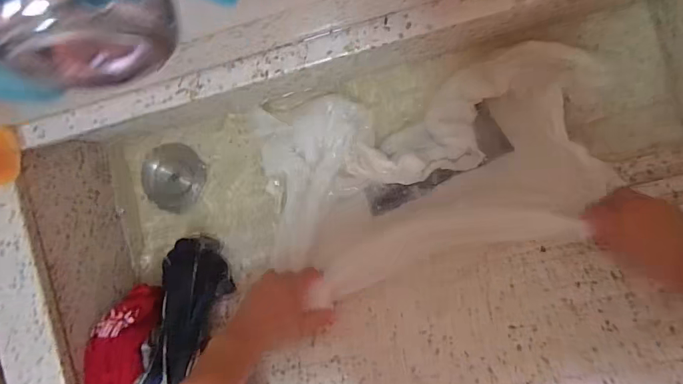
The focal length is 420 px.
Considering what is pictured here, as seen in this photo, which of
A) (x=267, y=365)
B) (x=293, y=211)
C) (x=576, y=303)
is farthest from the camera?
(x=293, y=211)

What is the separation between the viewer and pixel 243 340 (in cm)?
44.6

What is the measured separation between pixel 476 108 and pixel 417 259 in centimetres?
21.2

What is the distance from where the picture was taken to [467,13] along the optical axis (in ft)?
1.259

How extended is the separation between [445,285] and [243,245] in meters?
0.290

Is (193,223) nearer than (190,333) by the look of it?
No

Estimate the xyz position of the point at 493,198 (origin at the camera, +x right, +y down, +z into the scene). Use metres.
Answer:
(0.193, 0.008, 0.527)

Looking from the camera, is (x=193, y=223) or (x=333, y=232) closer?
(x=333, y=232)

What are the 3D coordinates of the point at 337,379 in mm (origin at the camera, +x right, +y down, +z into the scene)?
(-5, 225, 498)

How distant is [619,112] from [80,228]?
71.8 centimetres

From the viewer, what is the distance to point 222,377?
16.26 inches

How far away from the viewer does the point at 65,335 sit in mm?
485

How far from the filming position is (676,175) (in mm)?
497

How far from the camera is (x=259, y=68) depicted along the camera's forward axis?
16.37 inches

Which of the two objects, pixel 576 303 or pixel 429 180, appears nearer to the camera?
pixel 576 303

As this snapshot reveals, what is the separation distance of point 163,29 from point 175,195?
0.567 metres

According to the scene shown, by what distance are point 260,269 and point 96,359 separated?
0.221m

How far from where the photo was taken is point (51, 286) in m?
0.486

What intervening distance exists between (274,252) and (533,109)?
1.290 feet

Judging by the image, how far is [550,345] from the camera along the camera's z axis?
45.2cm

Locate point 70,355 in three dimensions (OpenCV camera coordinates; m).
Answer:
(-0.316, 0.191, 0.484)

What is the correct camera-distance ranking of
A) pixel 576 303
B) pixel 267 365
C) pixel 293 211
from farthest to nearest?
pixel 293 211
pixel 267 365
pixel 576 303

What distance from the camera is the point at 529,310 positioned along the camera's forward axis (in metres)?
0.473
